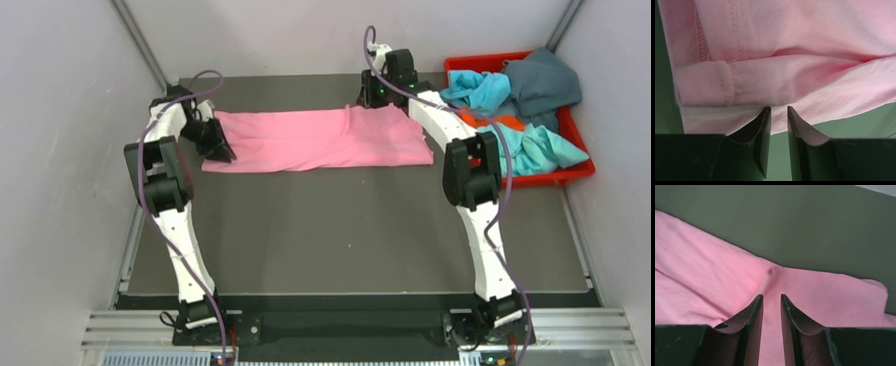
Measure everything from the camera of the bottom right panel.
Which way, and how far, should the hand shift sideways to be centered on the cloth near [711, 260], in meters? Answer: It's 0.108 m left.
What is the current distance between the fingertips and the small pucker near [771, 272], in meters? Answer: The fingertips are 0.081 m from the small pucker near [771, 272].
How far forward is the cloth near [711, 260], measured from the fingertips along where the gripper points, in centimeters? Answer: The cloth near [711, 260]: 10.7 cm.
